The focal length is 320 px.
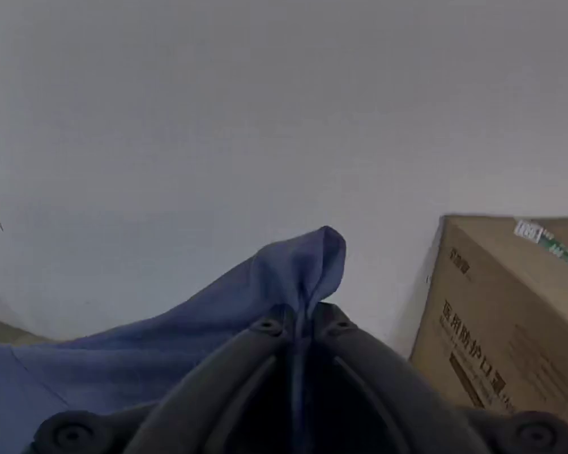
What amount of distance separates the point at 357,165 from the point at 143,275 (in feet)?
1.927

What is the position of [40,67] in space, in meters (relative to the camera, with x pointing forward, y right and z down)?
(0.575, -0.610, -0.358)

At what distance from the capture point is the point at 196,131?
2.112 ft

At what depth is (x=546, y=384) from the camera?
0.341m

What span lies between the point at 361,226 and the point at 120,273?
0.616 meters

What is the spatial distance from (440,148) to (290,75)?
373mm

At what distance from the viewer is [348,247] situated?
0.746 meters

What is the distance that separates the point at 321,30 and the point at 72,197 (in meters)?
0.705

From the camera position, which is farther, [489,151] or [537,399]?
[489,151]

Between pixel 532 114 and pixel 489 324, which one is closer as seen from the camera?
pixel 489 324

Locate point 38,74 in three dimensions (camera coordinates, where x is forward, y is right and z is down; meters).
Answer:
(0.581, -0.616, -0.342)

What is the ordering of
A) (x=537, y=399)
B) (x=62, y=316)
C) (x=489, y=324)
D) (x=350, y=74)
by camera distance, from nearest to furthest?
1. (x=537, y=399)
2. (x=489, y=324)
3. (x=350, y=74)
4. (x=62, y=316)

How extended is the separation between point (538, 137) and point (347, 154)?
51.4 cm

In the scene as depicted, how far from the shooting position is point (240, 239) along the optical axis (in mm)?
736

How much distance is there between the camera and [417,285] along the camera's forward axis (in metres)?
0.792

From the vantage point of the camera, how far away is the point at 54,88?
0.597 meters

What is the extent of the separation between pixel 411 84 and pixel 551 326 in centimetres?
53.8

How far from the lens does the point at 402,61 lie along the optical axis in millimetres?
584

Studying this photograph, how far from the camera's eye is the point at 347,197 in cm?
70.0

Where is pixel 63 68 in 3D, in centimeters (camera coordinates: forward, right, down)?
(58.0, -53.2, -34.6)

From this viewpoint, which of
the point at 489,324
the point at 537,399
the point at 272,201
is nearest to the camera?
the point at 537,399

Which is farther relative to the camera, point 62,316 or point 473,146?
point 62,316

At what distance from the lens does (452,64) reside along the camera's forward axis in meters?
0.579
